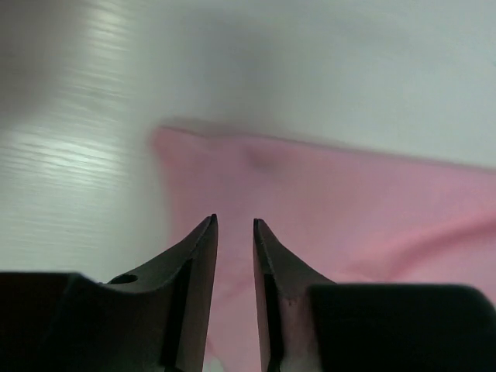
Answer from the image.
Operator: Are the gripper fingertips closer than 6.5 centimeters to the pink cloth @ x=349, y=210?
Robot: No
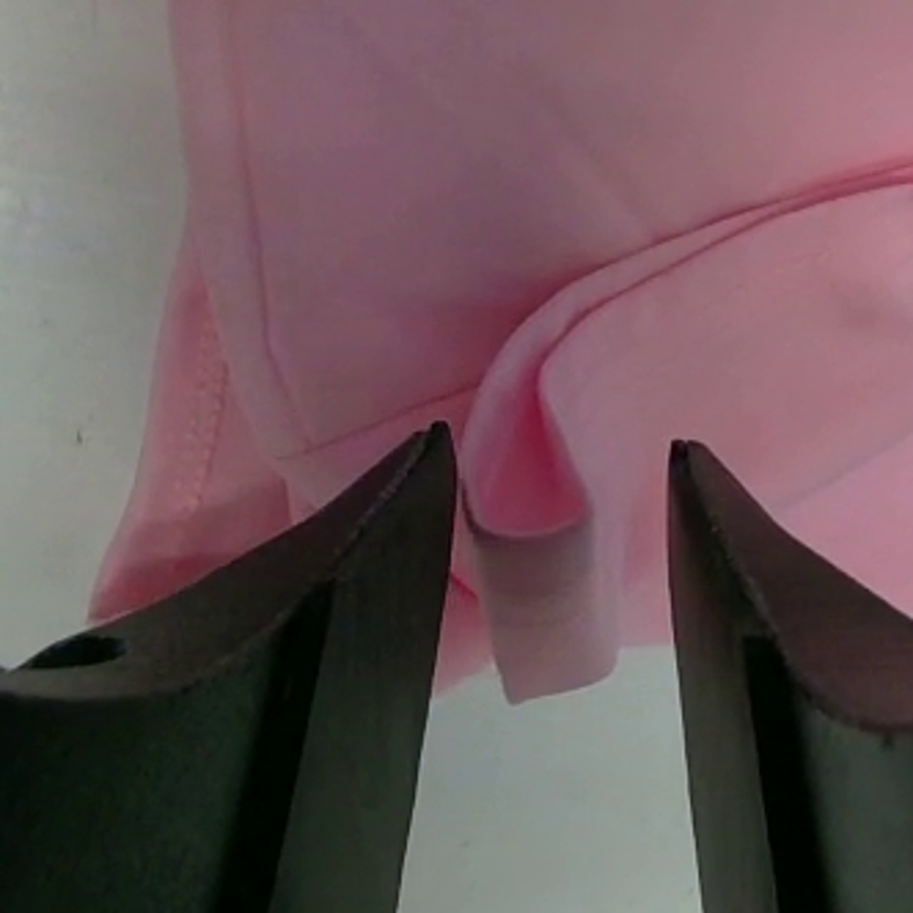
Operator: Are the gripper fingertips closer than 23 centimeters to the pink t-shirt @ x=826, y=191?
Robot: Yes
